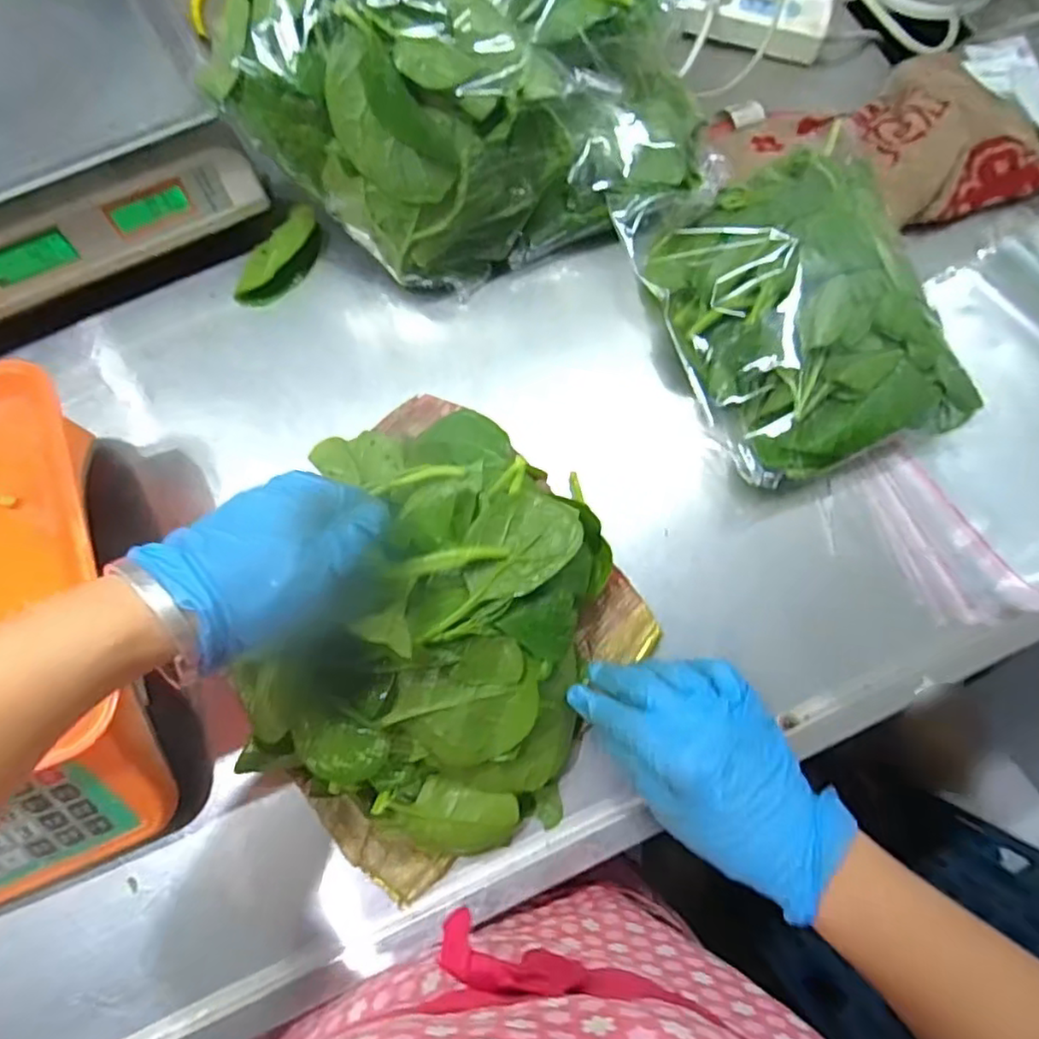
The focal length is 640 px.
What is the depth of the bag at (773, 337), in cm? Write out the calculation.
Edge pixels: (610, 197), (980, 407)
True size ≈ 33.0 cm
Size in pixels = √((980 - 610)² + (407 - 197)²) = 425 px
Distance = focal length · true size / size in pixels = 640 · 33.0 / 425 = 49.7 cm
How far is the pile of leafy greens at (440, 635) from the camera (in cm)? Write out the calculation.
Edge pixels: (451, 413), (451, 857)
True size ≈ 28.7 cm
Size in pixels = 857 - 413 = 444 px
Distance = focal length · true size / size in pixels = 640 · 28.7 / 444 = 41.4 cm
